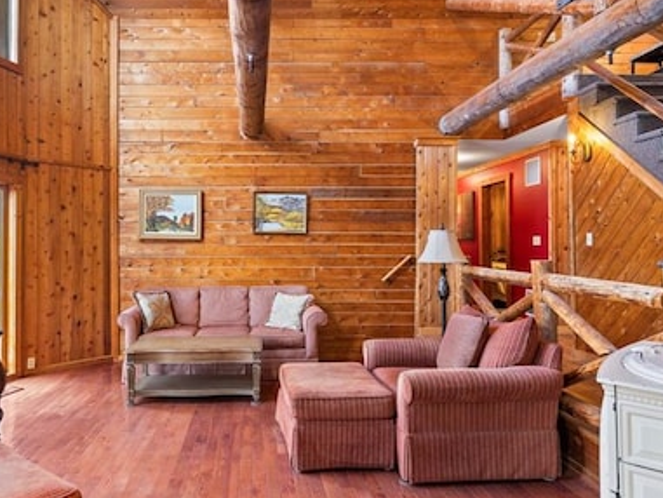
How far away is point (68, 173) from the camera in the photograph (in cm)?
464

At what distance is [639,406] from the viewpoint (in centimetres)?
166

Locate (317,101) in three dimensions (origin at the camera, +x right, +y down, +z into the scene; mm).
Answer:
(-209, -1767, 5497)

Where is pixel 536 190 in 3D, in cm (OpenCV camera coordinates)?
(260, -78, 660)

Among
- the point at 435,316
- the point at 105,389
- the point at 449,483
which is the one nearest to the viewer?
the point at 449,483

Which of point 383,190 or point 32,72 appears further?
point 383,190

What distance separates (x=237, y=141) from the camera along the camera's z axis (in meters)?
5.33

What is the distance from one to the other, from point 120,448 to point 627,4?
383 centimetres

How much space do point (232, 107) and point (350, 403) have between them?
12.6ft

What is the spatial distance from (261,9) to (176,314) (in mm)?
3508

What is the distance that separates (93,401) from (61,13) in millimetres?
4127

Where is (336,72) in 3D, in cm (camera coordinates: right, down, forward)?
(2, -212, 553)

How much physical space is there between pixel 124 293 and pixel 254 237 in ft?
5.52

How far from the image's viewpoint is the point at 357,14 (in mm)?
5511

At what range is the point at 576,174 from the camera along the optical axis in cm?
490

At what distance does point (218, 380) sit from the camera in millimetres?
4256

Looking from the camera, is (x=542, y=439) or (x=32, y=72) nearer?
(x=542, y=439)

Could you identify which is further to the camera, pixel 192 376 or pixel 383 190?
pixel 383 190

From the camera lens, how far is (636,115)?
3.94 metres

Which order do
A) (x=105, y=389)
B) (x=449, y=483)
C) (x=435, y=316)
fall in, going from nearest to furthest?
(x=449, y=483) < (x=105, y=389) < (x=435, y=316)

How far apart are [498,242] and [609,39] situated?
5.68 metres

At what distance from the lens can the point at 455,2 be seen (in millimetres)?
4725

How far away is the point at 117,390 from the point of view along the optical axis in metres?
4.03
